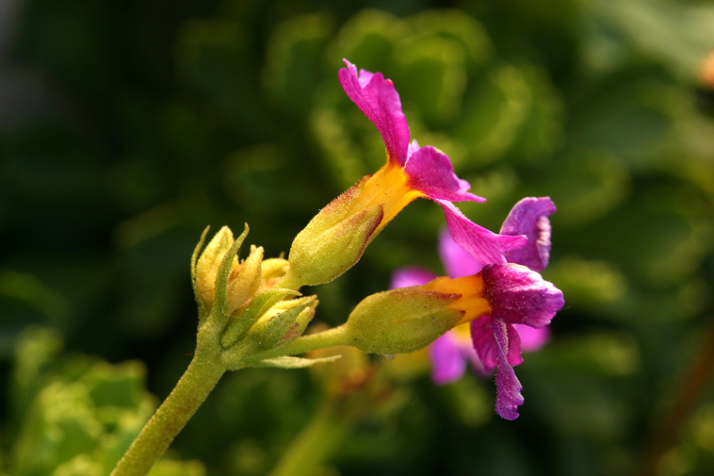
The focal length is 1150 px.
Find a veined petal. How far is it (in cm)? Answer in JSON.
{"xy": [379, 107], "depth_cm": 9.7}
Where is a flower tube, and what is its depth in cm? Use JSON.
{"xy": [385, 194], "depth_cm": 10.3}
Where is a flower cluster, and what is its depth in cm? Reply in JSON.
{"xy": [401, 312], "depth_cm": 10.1}
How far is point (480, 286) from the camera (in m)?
0.102
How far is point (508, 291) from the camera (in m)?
0.097
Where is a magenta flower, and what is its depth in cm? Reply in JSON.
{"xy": [506, 303], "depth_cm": 9.7}
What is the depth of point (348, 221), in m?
0.100
